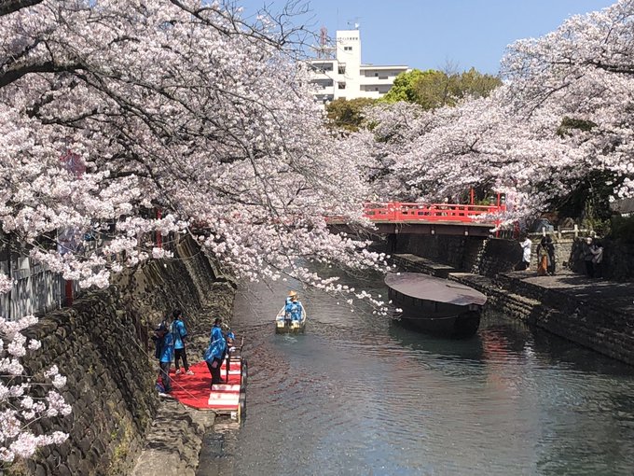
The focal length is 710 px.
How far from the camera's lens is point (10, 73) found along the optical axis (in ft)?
23.5

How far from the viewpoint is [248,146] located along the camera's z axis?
23.2 ft

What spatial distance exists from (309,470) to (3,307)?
229 inches

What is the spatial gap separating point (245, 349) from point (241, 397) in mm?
6535

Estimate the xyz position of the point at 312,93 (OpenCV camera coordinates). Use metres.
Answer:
(-0.13, -4.52, 22.23)

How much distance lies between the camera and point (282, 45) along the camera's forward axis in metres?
7.43

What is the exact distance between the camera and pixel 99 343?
9.59m

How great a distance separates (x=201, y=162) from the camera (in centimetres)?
1252

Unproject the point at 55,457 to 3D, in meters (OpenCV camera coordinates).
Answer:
(-2.51, 2.11, 6.81)

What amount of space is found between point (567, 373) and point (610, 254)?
9071 millimetres

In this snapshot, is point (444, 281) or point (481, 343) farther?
point (444, 281)

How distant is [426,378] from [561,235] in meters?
13.9

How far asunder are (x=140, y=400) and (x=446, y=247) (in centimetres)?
3237

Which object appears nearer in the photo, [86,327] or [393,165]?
[86,327]

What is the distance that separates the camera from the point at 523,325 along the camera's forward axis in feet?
80.4

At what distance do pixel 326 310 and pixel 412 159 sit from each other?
11.6 metres

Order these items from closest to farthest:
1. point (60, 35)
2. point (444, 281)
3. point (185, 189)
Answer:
point (60, 35), point (185, 189), point (444, 281)

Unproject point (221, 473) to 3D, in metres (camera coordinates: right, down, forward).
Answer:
(-1.48, 3.66, 11.00)

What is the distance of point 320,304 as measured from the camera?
2883cm

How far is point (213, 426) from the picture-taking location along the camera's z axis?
12180mm

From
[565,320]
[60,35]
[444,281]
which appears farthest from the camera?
[444,281]

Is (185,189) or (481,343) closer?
(185,189)

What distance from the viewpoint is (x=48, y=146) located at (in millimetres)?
8633
